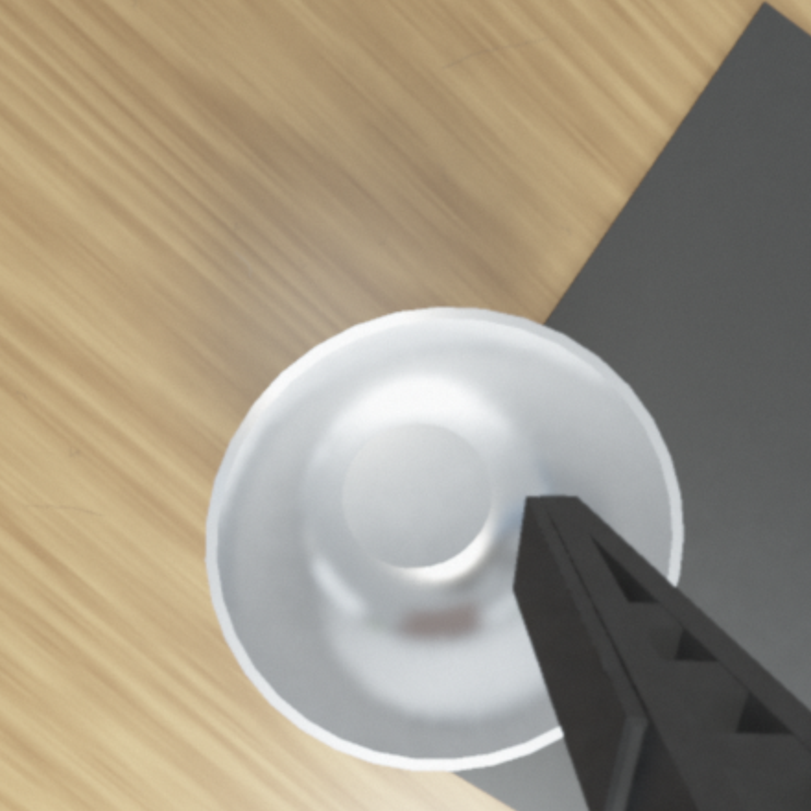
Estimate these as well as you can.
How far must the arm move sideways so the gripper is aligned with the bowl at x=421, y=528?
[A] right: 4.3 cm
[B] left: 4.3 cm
[A] right: 4.3 cm
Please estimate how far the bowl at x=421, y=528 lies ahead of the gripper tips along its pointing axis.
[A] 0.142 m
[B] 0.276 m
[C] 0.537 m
[A] 0.142 m
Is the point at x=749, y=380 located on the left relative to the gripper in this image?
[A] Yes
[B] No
[B] No
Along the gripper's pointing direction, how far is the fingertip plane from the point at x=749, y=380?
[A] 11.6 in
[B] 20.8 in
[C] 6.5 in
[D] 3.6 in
[C] 6.5 in
